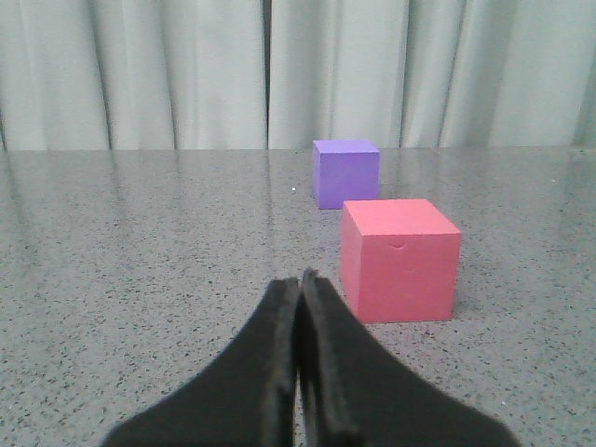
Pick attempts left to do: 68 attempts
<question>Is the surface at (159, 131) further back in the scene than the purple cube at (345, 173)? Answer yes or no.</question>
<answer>yes</answer>
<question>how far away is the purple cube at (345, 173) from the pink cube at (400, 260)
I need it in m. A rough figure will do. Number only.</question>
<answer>0.20</answer>
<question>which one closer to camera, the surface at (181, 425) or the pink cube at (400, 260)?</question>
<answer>surface at (181, 425)</answer>
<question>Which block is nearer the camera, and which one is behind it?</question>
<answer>Pink in front, purple behind</answer>
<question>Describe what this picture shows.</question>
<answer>Two coloured blocks, one pink and one purple, sit on a speckled grey surface with a pale, curtain-like backdrop behind, and a dark pointed shape reaches in from the bottom edge.</answer>
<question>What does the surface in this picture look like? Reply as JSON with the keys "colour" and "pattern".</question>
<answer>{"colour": "grey", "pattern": "speckled"}</answer>
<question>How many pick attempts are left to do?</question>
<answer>68 attempts</answer>
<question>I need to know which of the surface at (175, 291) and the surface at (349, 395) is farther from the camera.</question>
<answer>surface at (175, 291)</answer>
